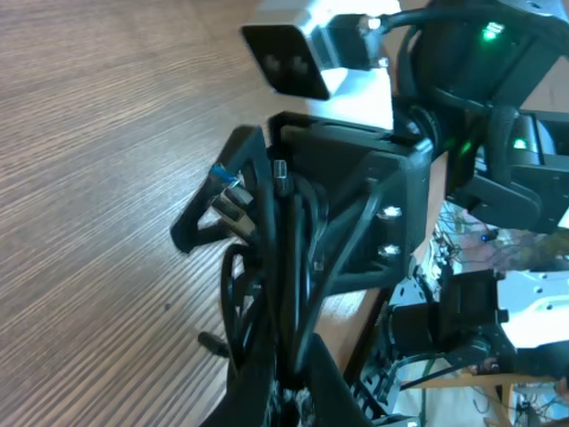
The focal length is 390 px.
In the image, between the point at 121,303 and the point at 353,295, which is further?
the point at 353,295

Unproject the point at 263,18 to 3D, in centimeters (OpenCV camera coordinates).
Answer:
(-0.9, -8.4, 16.6)

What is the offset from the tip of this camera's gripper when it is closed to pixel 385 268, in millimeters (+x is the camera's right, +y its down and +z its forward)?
(47, -8, 87)

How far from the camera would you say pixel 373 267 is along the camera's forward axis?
183mm

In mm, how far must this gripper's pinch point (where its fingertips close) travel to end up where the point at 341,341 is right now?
382

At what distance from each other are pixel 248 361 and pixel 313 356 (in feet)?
0.043

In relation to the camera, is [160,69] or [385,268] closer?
[385,268]

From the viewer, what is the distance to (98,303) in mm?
289

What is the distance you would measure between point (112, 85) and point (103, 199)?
0.366 feet

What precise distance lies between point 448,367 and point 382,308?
0.338 ft

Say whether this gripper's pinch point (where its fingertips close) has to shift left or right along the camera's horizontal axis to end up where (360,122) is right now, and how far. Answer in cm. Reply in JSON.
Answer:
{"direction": "right", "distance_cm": 3.7}

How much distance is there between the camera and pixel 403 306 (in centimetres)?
47.1

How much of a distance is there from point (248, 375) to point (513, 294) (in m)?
0.382

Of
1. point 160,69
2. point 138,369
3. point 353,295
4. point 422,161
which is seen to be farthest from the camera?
point 353,295

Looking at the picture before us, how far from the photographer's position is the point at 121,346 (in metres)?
0.290

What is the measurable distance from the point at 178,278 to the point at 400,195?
234mm

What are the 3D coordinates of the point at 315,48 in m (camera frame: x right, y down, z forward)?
(0.013, -0.067, 0.155)

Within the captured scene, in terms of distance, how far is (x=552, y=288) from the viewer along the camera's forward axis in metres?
0.349

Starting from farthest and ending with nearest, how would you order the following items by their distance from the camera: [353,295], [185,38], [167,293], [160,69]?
[353,295], [185,38], [160,69], [167,293]

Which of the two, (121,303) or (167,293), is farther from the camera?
(167,293)

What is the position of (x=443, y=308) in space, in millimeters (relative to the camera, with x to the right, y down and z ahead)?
(175, 104, 415)

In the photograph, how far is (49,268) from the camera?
27.4 cm

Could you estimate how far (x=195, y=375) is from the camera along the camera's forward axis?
1.053 ft

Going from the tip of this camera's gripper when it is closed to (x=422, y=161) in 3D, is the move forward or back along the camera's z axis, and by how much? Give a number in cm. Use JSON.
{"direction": "forward", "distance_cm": 7.2}

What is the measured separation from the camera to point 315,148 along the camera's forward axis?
185 mm

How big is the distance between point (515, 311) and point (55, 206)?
1.340ft

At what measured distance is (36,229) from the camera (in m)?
0.276
